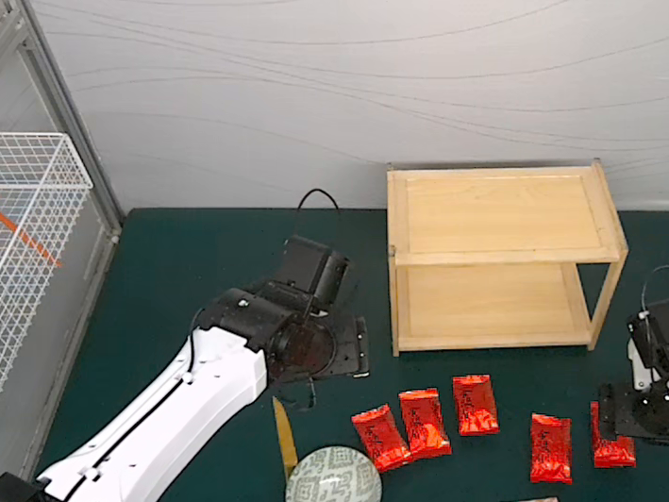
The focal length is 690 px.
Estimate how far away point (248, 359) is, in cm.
55.4
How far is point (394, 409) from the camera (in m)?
0.976
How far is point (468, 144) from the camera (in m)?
1.186
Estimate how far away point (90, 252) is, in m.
1.215
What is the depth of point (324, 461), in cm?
90.0
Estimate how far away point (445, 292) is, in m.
1.112
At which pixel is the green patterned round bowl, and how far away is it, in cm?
(334, 492), 90.3 cm
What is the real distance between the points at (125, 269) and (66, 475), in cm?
81.1
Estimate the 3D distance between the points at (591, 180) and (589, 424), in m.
0.344
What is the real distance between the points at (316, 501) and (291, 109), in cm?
59.4
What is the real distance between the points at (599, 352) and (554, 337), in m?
0.072
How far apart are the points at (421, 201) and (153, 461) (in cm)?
57.4
